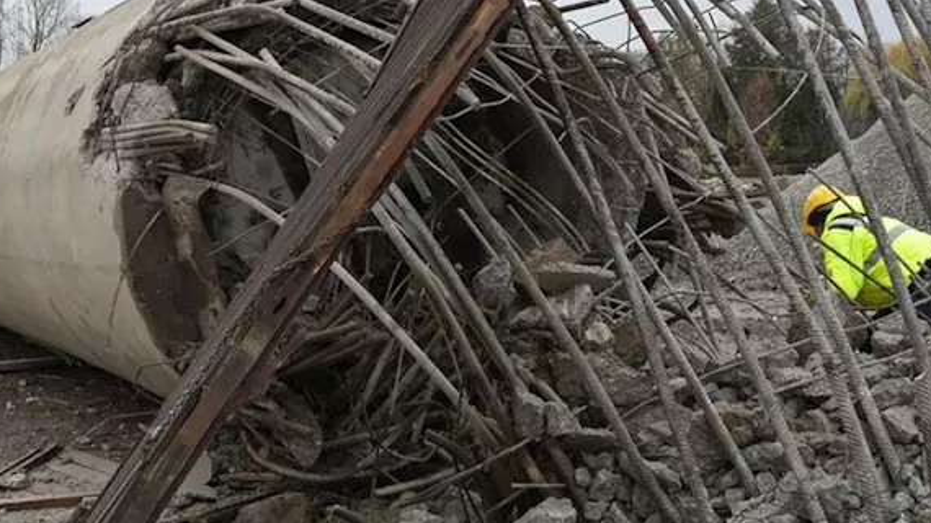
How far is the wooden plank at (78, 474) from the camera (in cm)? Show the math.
Edge pixels: (46, 466), (104, 485)
Physical size ≈ 30.7 cm
Apparent size = √((104 - 46)² + (485 - 466)²) = 61 px
Focal length ≈ 1260 px
Distance from the camera = focal length × physical size / apparent size = 1260 × 30.7 / 61 = 634.1 cm
